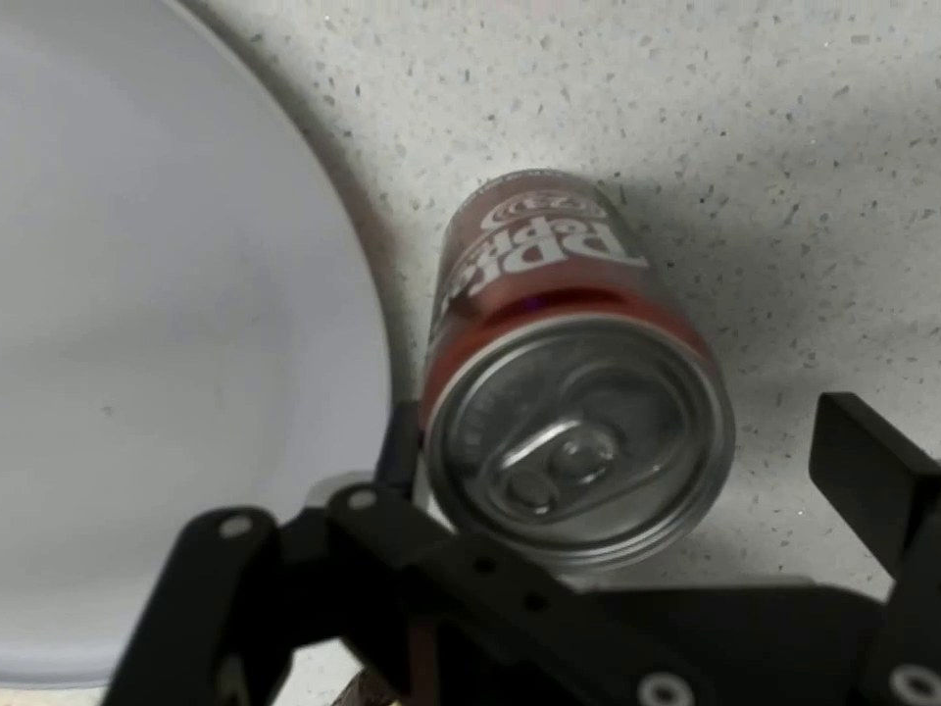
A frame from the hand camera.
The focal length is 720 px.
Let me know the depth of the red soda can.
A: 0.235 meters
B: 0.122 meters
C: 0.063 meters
B
